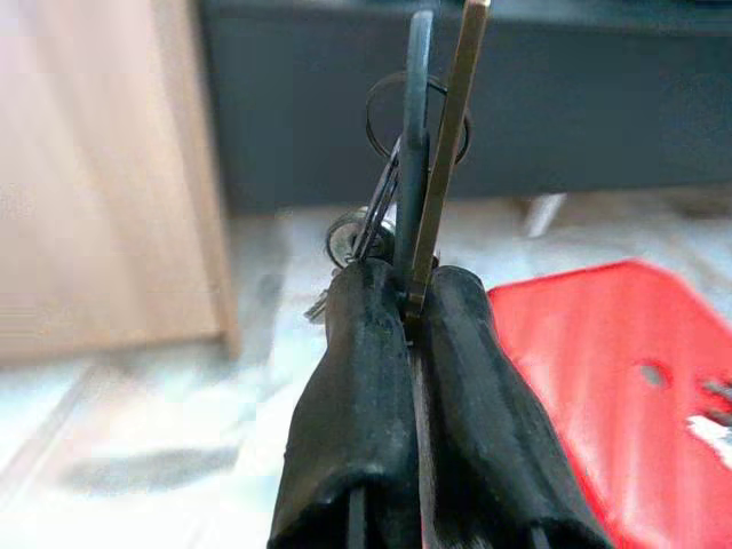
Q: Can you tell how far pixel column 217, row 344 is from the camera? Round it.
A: 0.80 metres
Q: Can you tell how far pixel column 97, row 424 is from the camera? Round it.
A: 0.77 metres
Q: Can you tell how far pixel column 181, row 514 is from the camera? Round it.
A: 0.69 metres
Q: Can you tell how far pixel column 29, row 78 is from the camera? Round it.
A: 0.41 metres
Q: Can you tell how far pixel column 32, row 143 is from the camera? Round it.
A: 0.46 metres
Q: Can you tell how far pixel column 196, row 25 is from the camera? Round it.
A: 0.56 metres
